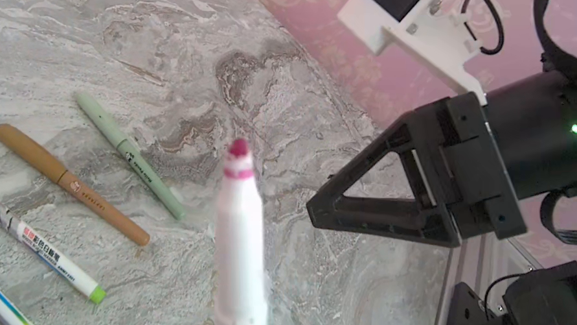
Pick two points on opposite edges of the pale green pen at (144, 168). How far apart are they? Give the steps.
Actual size ~ 13.7 cm
Edges: (80, 92), (184, 216)
Size in pixels = sqrt((184 - 80)**2 + (216 - 92)**2) = 162 px
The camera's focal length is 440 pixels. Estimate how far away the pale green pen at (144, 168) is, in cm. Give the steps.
Depth = focal length * actual size / size in pixels = 440 * 13.7 / 162 = 37.2 cm
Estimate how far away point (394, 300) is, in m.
0.465
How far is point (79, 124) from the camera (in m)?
0.379
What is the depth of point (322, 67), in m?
0.699
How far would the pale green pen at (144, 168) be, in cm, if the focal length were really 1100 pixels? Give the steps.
Depth = focal length * actual size / size in pixels = 1100 * 13.7 / 162 = 93.0 cm
